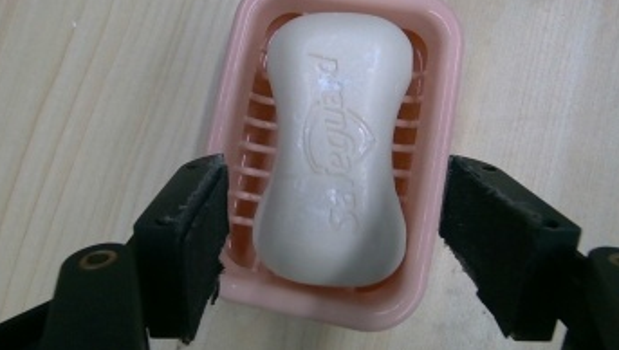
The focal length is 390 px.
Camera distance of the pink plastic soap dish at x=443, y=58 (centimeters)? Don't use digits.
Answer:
Fourteen centimetres
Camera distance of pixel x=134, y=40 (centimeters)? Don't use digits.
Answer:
Eighteen centimetres
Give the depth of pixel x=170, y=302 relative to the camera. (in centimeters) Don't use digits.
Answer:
Seven centimetres
